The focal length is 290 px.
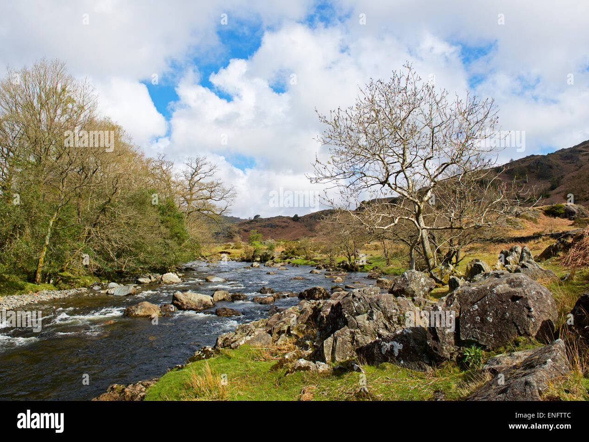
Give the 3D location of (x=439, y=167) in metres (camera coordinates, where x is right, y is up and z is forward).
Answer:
(5.90, 2.17, 11.68)

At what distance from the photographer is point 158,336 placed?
12528 mm

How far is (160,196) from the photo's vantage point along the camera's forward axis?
33.3 m

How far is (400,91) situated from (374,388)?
10.8 m

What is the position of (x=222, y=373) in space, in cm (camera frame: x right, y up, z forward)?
(-175, -373, 700)

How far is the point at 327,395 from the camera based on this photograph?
16.5 feet

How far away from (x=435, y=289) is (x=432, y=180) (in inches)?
173

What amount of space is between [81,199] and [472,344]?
89.3ft

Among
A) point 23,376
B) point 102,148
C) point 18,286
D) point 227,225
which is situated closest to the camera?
point 23,376

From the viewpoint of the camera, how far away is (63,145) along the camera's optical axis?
2093cm

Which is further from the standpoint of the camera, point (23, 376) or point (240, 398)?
point (23, 376)

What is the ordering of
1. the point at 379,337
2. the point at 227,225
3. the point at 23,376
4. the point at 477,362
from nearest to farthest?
the point at 477,362 → the point at 379,337 → the point at 23,376 → the point at 227,225

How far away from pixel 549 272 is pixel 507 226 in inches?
690

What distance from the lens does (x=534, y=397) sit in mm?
3212

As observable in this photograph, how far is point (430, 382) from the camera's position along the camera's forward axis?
482 cm

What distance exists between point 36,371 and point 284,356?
7.98m

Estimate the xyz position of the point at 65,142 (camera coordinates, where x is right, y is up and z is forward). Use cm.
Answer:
(-1671, 575, 2092)

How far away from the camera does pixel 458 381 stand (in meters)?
4.62

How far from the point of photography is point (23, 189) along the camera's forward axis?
58.6 feet

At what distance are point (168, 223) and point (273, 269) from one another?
16.5 meters

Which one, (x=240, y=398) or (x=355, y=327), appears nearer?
(x=240, y=398)

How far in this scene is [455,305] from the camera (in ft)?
18.7
